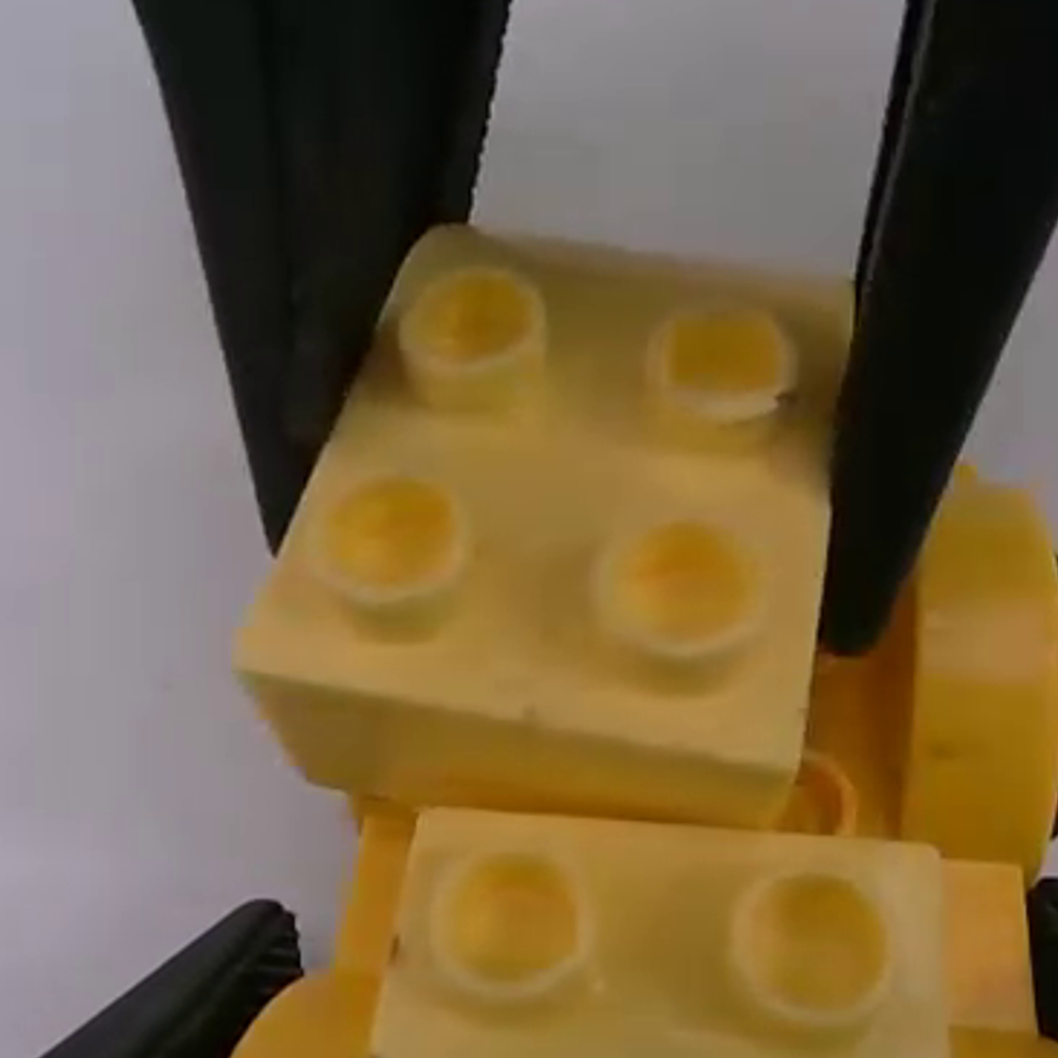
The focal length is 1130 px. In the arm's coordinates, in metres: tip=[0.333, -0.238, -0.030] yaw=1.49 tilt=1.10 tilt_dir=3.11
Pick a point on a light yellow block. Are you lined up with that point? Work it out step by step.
Light yellow block: at (481, 686)
Going straight down, the gripper lands at: (655, 955)
Gap right in the picture ≈ -0.006 m
Gap up in the picture ≈ 0.003 m
Picture right, in the arm's axes = (cos(yaw), sin(yaw)) = (cos(1.49), sin(1.49)) = (0.081, 0.997)
Picture up, in the arm's axes = (-sin(yaw), cos(yaw)) = (-0.997, 0.081)
Move = gap right × picture right + gap up × picture up = -0.006 × (0.081, 0.997) + 0.003 × (-0.997, 0.081) = (-0.003, -0.006) m
Target = tip + move = (0.333, -0.238) + (-0.003, -0.006) = (0.330, -0.244) m
Length of the move = √((-0.003)² + (-0.006)²) = 0.007 m
Lined up (within 0.02 m)? 0.007 < 0.02, so yes
